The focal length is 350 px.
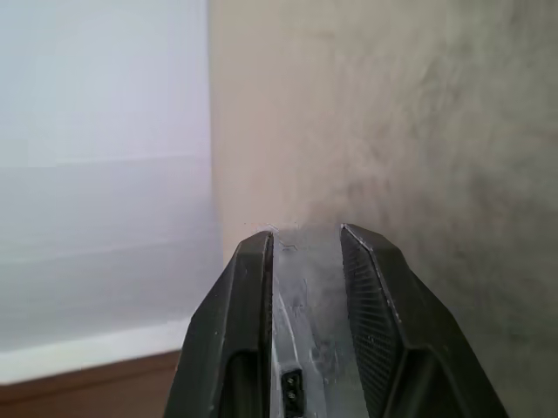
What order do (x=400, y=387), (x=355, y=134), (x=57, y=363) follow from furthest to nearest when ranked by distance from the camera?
1. (x=57, y=363)
2. (x=355, y=134)
3. (x=400, y=387)

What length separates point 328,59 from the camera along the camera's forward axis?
0.411 feet

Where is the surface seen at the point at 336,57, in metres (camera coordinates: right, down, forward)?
(0.022, -0.053, 0.119)

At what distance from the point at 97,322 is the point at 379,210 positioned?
0.907 metres

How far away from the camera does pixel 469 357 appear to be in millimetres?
59

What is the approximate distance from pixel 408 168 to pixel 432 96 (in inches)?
0.74

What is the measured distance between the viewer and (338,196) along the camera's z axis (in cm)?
12.3

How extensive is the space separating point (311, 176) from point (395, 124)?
0.188ft

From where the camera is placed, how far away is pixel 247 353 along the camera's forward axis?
0.060m

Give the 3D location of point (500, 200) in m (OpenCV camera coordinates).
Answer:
(0.047, -0.002, 0.070)

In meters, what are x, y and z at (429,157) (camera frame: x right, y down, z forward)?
(0.038, -0.013, 0.085)

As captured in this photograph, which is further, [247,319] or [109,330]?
[109,330]

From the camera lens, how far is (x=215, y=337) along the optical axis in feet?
0.203

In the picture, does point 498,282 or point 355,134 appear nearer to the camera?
point 498,282

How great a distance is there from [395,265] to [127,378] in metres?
0.992

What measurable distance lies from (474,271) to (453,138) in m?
0.031

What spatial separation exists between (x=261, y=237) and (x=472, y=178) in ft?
0.169

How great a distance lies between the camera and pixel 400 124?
8.8 centimetres

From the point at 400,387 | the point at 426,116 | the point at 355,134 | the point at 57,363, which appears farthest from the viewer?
the point at 57,363

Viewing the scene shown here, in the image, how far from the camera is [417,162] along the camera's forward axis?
8.8 cm

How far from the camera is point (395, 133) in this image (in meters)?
0.091

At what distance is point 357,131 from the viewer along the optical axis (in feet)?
0.355

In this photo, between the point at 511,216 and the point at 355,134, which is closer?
the point at 511,216
